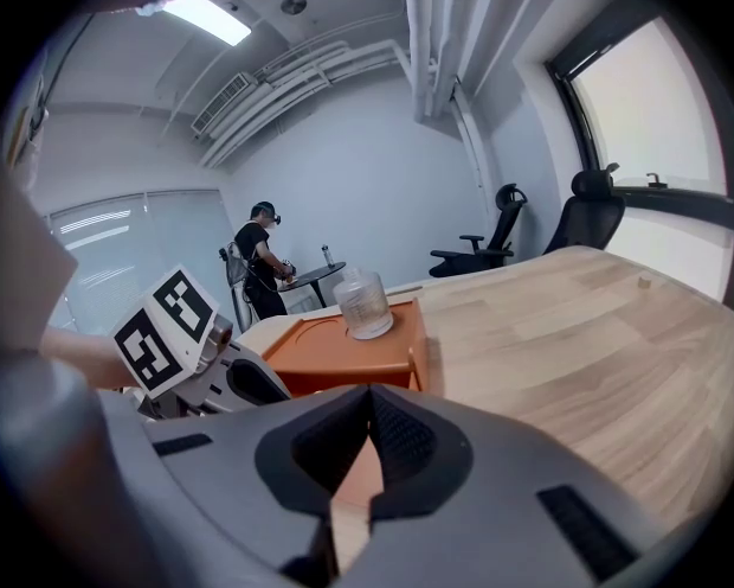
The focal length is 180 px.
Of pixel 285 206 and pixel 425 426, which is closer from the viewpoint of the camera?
pixel 425 426

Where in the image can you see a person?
[265, 270]

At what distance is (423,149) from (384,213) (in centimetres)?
79.7

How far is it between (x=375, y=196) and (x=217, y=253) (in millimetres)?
2052

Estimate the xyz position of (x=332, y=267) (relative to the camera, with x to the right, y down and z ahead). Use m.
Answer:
(-0.370, -0.283, 1.866)

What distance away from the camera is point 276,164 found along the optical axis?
6.001 ft

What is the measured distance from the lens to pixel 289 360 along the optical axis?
243mm

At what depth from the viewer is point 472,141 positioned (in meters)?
1.05

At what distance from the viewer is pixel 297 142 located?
5.547 ft

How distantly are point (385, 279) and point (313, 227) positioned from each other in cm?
108.9

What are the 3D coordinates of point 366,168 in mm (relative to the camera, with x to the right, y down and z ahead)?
(-9, -1338, 1690)

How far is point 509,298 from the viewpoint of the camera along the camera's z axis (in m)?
0.32

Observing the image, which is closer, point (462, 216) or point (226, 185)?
point (462, 216)

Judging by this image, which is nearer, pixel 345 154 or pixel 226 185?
pixel 345 154

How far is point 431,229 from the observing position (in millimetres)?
1799

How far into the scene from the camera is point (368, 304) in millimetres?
225

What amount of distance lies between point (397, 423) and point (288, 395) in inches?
6.86

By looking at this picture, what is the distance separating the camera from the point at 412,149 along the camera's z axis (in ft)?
4.98
